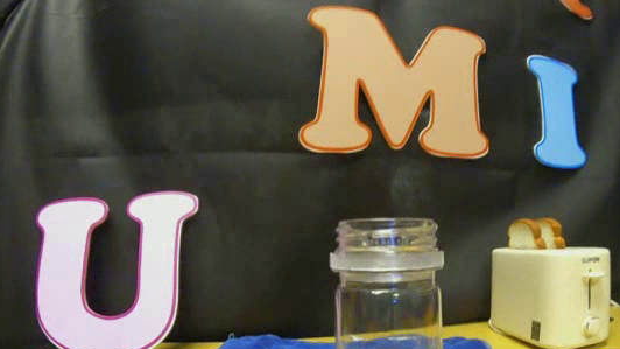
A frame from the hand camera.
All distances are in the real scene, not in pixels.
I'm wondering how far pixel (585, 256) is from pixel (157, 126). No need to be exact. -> 78 centimetres.
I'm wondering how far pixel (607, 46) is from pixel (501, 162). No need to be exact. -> 70 centimetres.
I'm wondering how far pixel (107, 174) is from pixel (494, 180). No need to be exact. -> 78 centimetres.
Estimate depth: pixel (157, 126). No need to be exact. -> 68 centimetres.
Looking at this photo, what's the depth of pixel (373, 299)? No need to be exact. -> 11 centimetres.
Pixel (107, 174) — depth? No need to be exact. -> 66 centimetres.
